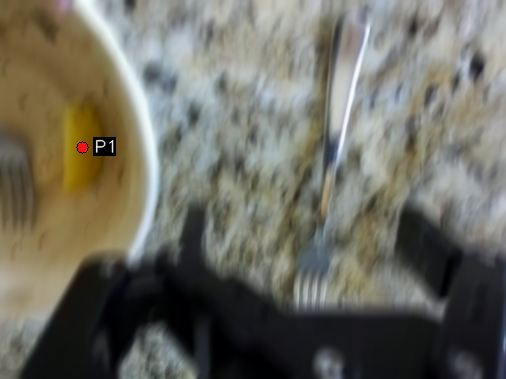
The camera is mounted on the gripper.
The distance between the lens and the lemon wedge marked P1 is 9.0 inches.
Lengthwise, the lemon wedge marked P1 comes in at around 2.2 inches.
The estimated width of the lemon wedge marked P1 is 0.9 inches.
